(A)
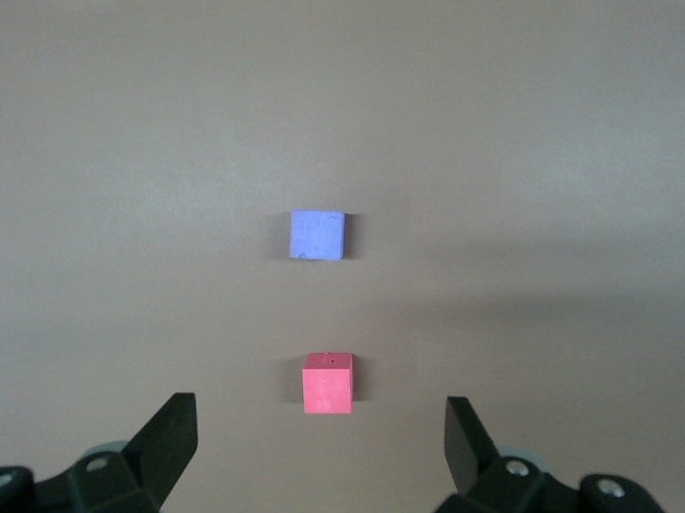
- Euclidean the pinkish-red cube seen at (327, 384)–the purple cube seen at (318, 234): 18.7 cm
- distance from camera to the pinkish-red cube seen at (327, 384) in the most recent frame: 52.7 cm
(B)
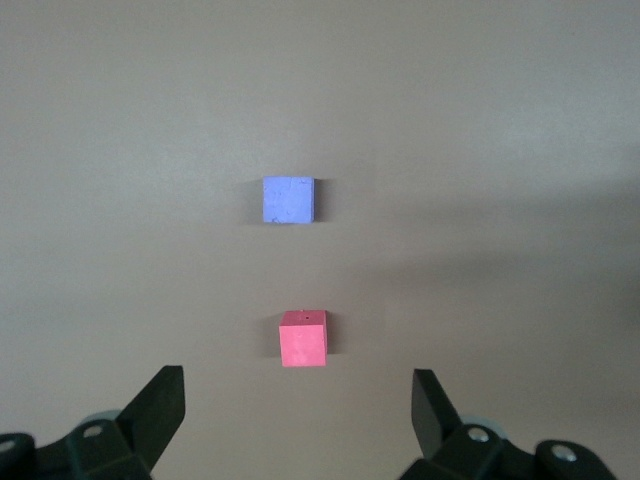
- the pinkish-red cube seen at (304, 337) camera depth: 52.0 cm
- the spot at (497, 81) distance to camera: 51.4 cm
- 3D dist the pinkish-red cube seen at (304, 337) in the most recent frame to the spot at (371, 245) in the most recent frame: 15.9 cm
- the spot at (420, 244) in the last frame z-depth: 55.3 cm
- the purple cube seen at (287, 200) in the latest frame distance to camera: 49.1 cm
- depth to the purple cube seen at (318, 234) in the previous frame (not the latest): 50.9 cm
